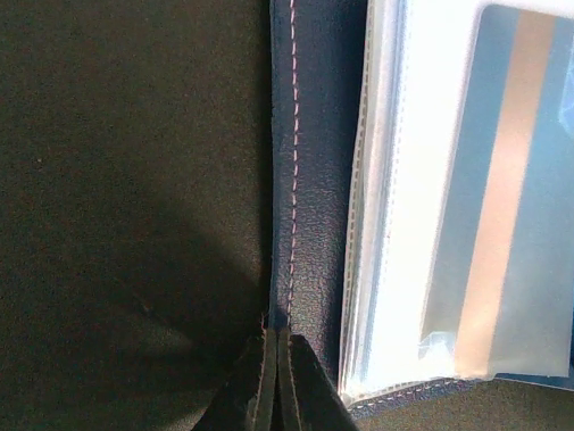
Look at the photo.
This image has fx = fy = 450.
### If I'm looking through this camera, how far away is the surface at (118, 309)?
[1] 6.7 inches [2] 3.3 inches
[2] 3.3 inches

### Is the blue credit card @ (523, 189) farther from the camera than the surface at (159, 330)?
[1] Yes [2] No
[1] Yes

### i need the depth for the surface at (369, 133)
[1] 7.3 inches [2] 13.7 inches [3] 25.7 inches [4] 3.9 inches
[4] 3.9 inches

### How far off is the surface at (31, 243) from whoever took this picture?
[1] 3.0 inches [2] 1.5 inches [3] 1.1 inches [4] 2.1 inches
[1] 3.0 inches

